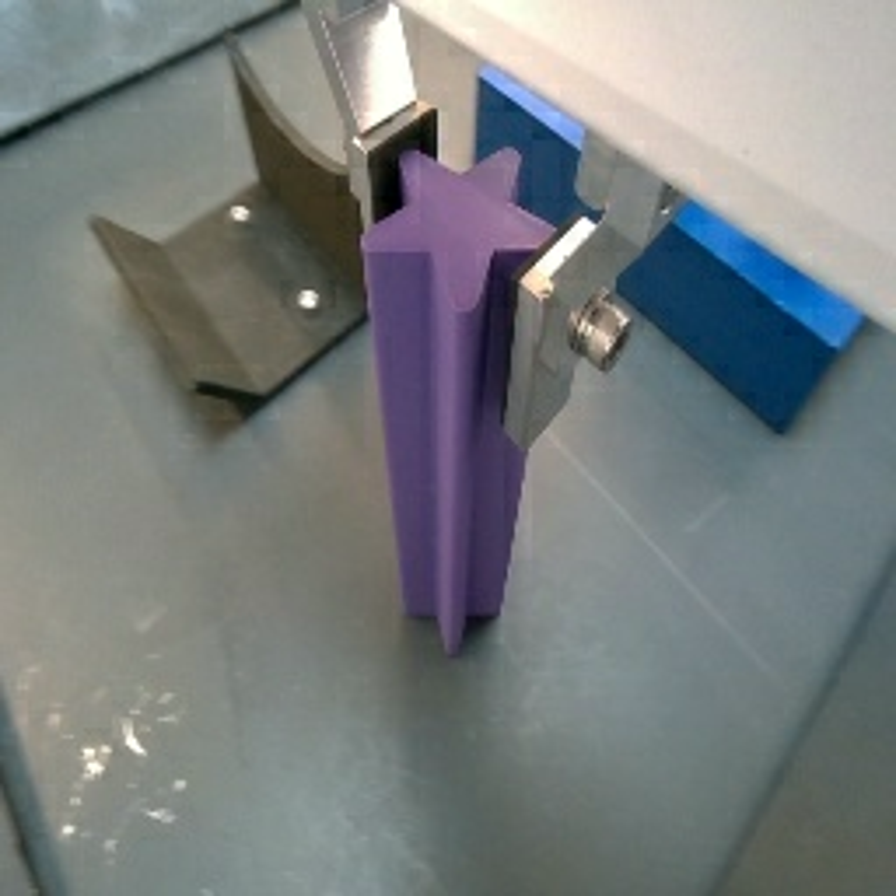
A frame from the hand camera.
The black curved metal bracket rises 6 cm from the table.
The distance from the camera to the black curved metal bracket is 32 cm.
